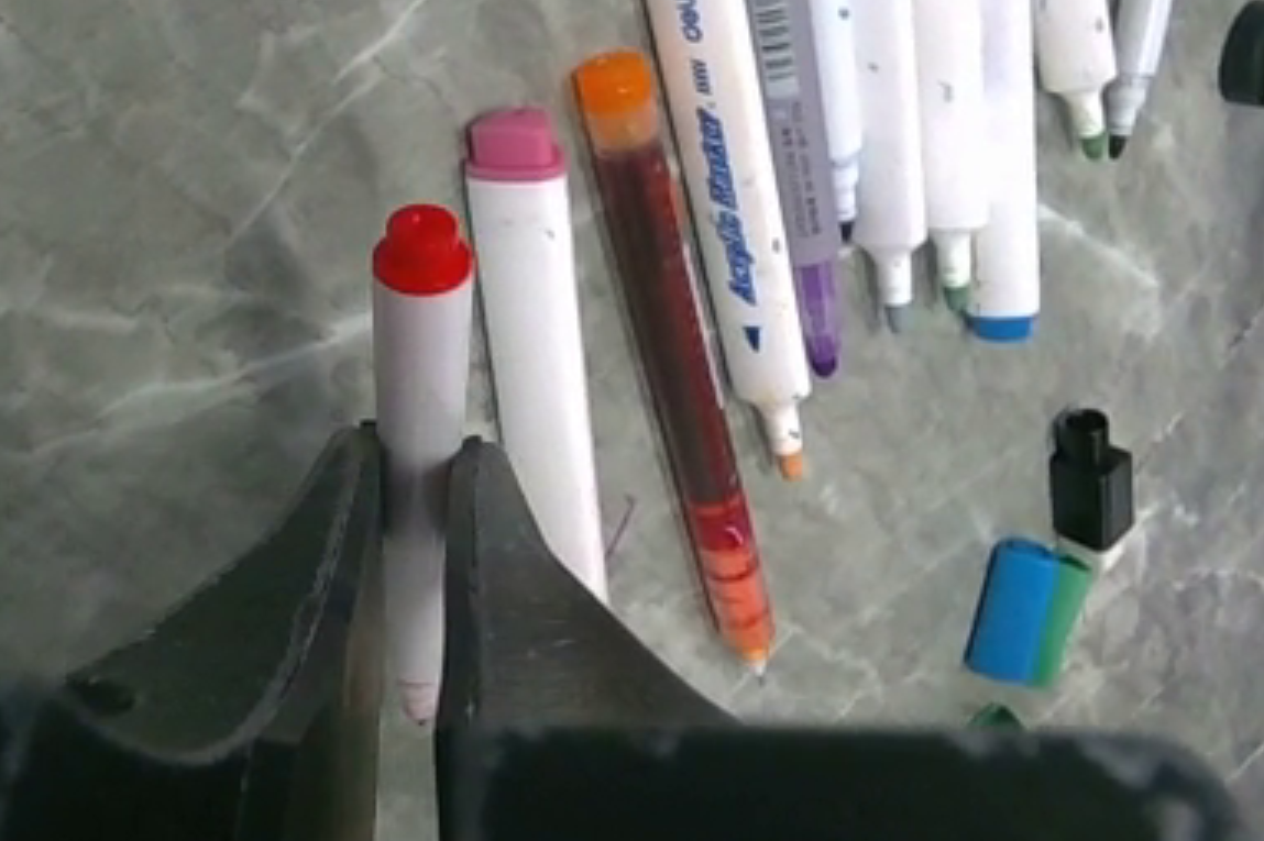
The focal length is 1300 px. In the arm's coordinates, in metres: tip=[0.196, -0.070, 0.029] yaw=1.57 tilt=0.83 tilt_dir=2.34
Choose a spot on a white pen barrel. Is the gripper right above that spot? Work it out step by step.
White pen barrel: at (414, 377)
Going straight down, the gripper lands at: (325, 400)
Offset right in the picture: about -0.009 m, ignoring height (the point only appears right of the landing spot because of the viewpoint)
Offset up in the picture: about 0.016 m
Picture right, in the arm's axes = (cos(yaw), sin(yaw)) = (cos(1.57), sin(1.57)) = (0.001, 1.000)
Picture up, in the arm's axes = (-sin(yaw), cos(yaw)) = (-1.000, 0.001)
Move = offset right * picture right + offset up * picture up = -0.009 * (0.001, 1.000) + 0.016 * (-1.000, 0.001) = (-0.016, -0.009) m
Target = tip + move = (0.196, -0.070) + (-0.016, -0.009) = (0.180, -0.079) m
Length of the move = sqrt((-0.016)^2 + (-0.009)^2) = 0.018 m
Lined up (within 0.02 m)? 0.018 < 0.02, so yes
